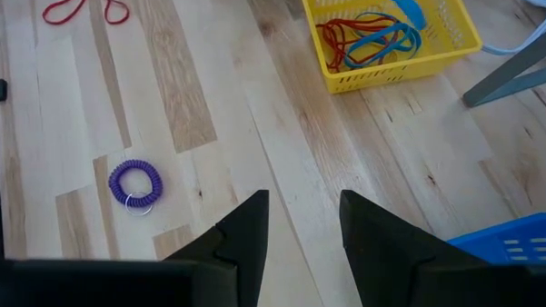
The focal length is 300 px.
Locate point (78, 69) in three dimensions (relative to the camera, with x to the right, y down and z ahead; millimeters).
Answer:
(-232, -100, 351)

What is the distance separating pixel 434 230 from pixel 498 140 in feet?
0.396

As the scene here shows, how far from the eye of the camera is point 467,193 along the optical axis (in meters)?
0.288

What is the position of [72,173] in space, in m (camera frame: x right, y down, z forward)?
(-0.212, 0.021, 0.313)

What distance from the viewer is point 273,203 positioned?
0.295 m

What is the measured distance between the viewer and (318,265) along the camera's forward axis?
0.903 ft

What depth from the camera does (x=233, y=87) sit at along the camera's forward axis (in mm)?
335

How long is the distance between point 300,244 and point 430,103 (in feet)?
0.678

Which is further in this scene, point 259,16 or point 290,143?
point 259,16

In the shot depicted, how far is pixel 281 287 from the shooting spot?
10.68 inches

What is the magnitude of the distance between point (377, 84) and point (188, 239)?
10.08 inches

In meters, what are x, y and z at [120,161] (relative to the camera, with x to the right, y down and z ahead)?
(-0.162, 0.008, 0.315)

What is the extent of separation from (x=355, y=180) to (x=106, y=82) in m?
0.302

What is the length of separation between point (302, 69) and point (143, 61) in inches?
7.44

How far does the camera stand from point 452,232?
0.278 m

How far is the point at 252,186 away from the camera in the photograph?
0.985 feet

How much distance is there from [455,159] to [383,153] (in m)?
0.073

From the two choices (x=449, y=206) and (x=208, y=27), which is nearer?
(x=449, y=206)

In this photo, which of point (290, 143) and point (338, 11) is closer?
point (290, 143)

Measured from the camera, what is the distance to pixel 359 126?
0.314 metres

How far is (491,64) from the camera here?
1.079 ft
